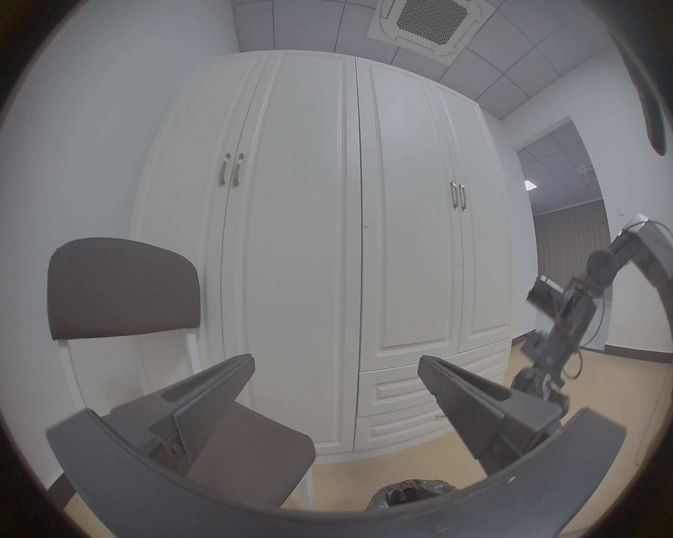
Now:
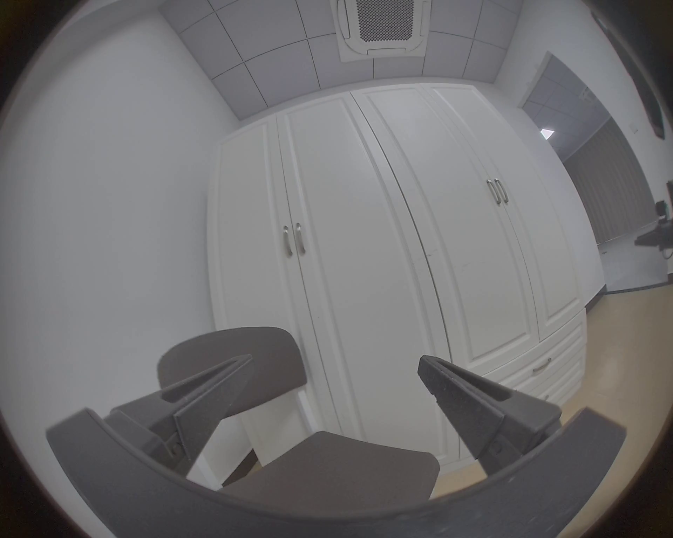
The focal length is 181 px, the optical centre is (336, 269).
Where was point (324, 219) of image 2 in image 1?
[270, 157]
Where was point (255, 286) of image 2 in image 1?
[177, 208]
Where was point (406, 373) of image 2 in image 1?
[307, 345]
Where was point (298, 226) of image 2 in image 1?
[240, 157]
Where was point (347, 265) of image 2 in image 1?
[276, 210]
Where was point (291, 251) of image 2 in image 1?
[224, 180]
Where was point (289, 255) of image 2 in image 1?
[221, 184]
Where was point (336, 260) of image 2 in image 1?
[267, 201]
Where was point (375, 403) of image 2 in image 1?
[268, 368]
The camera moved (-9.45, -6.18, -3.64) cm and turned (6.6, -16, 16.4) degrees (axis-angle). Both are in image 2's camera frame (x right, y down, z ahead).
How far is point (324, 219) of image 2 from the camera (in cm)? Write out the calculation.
Match in image 1: (270, 157)
Lens distortion: too large to triangulate
Estimated depth ≈ 59.8 cm
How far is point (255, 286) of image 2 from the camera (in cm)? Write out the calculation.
Match in image 1: (177, 208)
Lens distortion: too large to triangulate
Estimated depth ≈ 60.0 cm
